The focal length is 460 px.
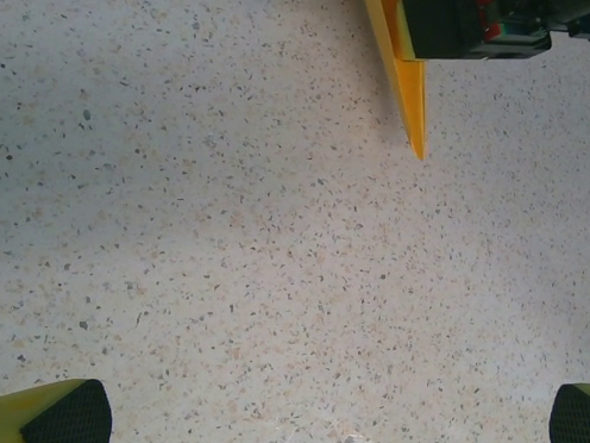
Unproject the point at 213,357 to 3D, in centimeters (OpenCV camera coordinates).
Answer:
(-4.3, 7.2, 24.6)

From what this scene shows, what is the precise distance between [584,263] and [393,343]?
0.742 feet

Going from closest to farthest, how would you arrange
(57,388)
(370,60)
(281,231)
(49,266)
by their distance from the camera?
1. (57,388)
2. (49,266)
3. (281,231)
4. (370,60)

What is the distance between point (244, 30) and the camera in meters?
0.29

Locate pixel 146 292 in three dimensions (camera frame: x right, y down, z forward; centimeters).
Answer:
(-7.5, 3.6, 23.9)

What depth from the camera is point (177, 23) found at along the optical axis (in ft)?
0.90

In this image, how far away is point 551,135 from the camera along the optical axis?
41.1cm

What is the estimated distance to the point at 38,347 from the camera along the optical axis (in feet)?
0.70

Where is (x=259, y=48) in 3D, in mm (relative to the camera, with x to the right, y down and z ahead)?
(-22, -109, 296)

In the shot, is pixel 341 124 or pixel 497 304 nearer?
pixel 341 124

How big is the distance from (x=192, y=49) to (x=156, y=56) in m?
0.02

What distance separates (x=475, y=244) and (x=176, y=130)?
0.23 meters

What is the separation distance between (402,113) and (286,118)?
0.08 meters

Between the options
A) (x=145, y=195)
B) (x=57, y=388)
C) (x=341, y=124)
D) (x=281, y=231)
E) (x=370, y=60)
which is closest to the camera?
(x=57, y=388)

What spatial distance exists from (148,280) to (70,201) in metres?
0.05

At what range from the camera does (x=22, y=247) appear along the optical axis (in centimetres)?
22.0

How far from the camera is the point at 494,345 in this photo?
1.094 ft

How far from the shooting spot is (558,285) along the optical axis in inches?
14.88

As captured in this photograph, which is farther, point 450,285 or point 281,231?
point 450,285

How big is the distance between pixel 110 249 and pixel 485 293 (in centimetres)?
26.1

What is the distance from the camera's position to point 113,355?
0.23m

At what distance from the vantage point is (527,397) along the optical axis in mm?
338

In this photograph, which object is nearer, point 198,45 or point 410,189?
point 198,45
